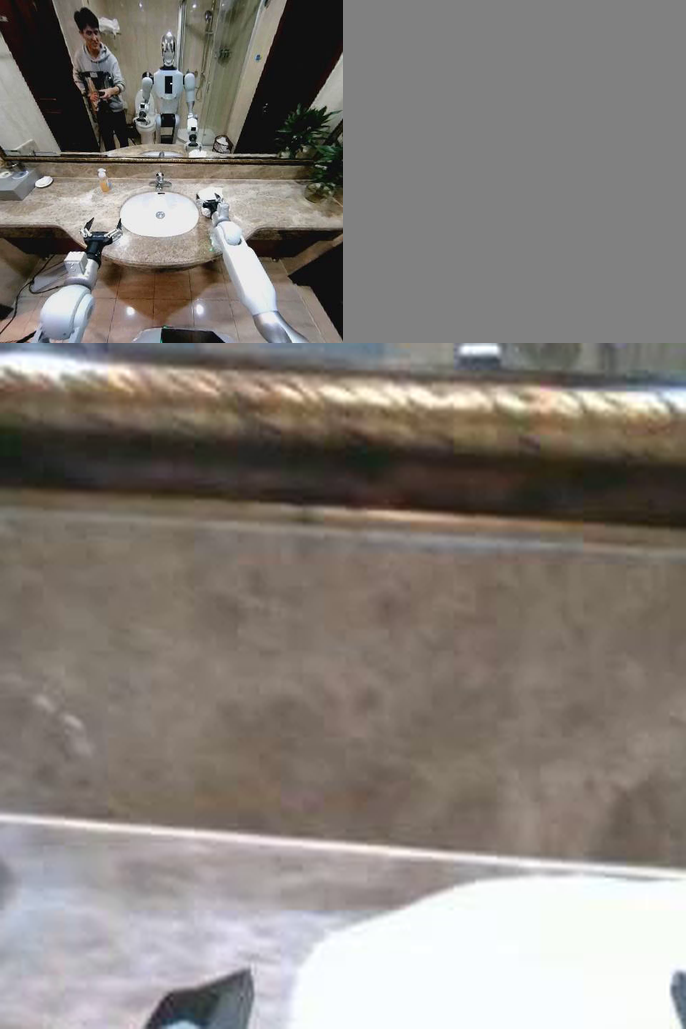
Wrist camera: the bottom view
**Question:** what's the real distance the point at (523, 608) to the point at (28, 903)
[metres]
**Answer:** Straight line: 0.252 metres.

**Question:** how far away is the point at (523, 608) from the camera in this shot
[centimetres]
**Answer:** I'd estimate 40.7 centimetres.

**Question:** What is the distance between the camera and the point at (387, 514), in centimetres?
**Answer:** About 41.1 centimetres.

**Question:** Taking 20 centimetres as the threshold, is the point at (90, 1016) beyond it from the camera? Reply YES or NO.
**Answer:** YES

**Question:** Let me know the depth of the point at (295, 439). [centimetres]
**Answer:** Close to 40.2 centimetres.

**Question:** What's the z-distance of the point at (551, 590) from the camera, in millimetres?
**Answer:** The depth is 403 millimetres.

